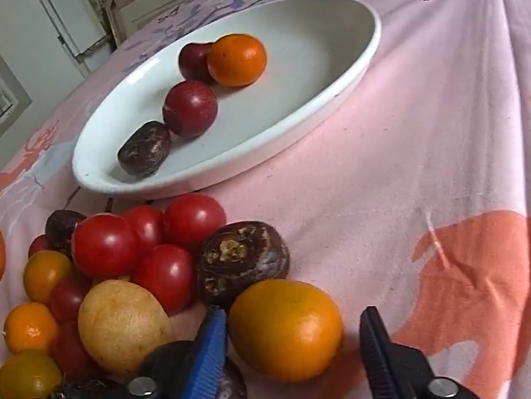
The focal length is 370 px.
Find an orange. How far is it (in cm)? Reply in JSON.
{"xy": [286, 331], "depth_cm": 10.9}
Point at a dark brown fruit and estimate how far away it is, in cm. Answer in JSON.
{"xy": [241, 262], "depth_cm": 14.6}
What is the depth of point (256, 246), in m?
0.149
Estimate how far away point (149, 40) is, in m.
0.570
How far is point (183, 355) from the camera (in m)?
0.094
